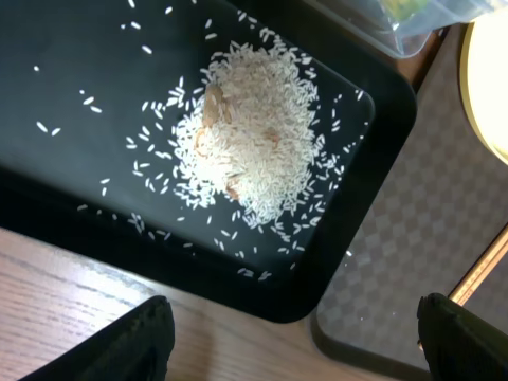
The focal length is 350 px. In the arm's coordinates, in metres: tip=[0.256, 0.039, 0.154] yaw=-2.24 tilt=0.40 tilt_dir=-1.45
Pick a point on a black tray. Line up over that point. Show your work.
Black tray: at (0, 196)
Going straight down, the gripper lands at: (228, 198)
Gap right in the image ≈ -0.138 m
Gap up in the image ≈ 0.008 m
Image right, in the arm's axes = (cos(yaw), sin(yaw)) = (cos(-2.24), sin(-2.24)) = (-0.620, -0.784)
Image up, in the arm's axes = (-sin(yaw), cos(yaw)) = (0.784, -0.620)
Move = gap right × image right + gap up × image up = -0.138 × (-0.620, -0.784) + 0.008 × (0.784, -0.620) = (0.092, 0.103) m
New position = tip + move = (0.256, 0.039) + (0.092, 0.103) = (0.348, 0.142) m
Length of the move = √(0.092² + 0.103²) = 0.138 m
Lined up before the move (within 0.02 m)? 0.138 ≥ 0.02, so no
